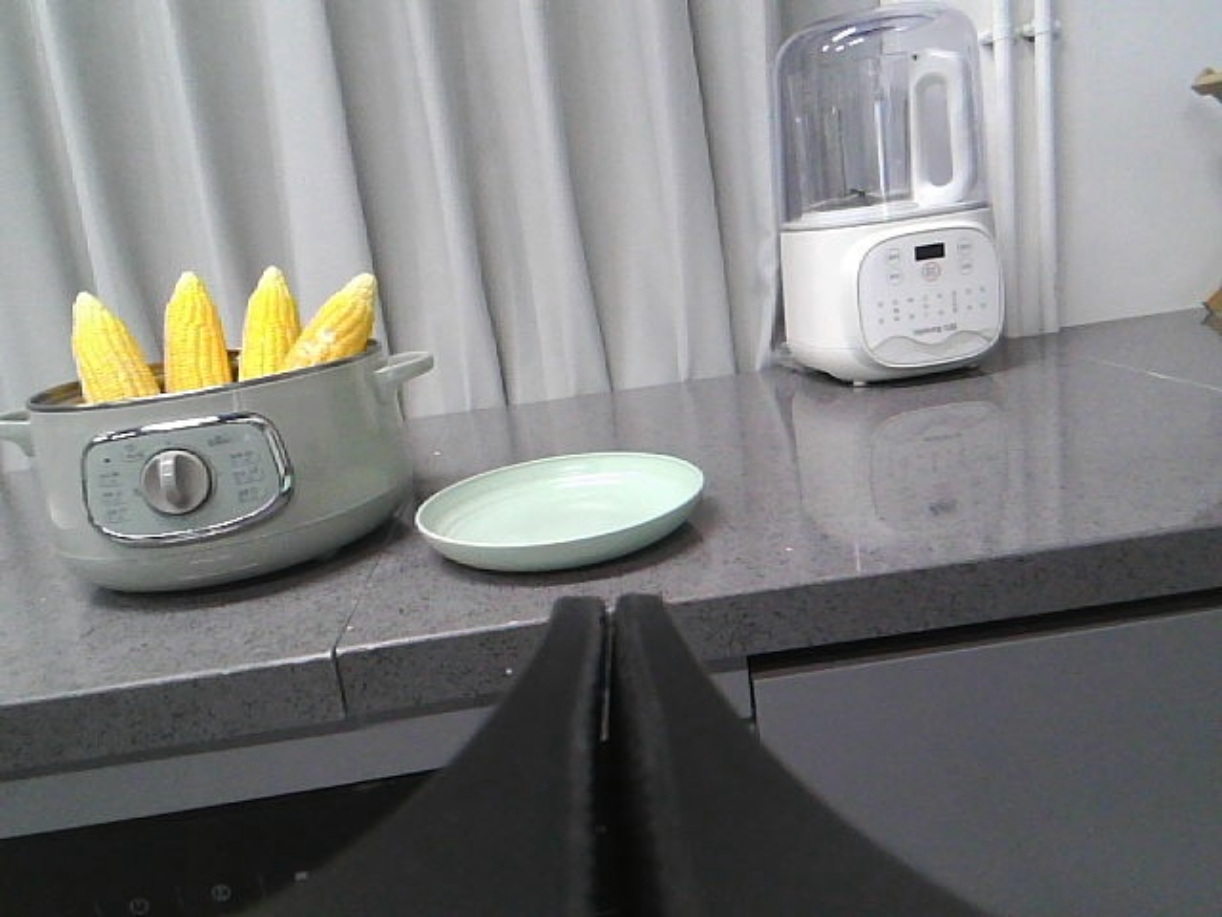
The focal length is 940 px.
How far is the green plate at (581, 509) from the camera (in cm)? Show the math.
Physical span ≈ 18.8 cm
Opposite edges: (417, 530), (701, 495)
Span in the image = √((701 − 417)² + (530 − 495)²) = 286 px
Depth = focal length × physical span / span in the image = 940 × 18.8 / 286 = 61.8 cm
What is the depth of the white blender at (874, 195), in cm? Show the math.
Physical span ≈ 22.9 cm
Opposite edges: (776, 206), (983, 185)
Span in the image = √((983 − 776)² + (206 − 185)²) = 208 px
Depth = focal length × physical span / span in the image = 940 × 22.9 / 208 = 103.5 cm
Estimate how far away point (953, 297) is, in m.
0.932
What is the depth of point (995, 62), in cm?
108.0
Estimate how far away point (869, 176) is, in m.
1.003
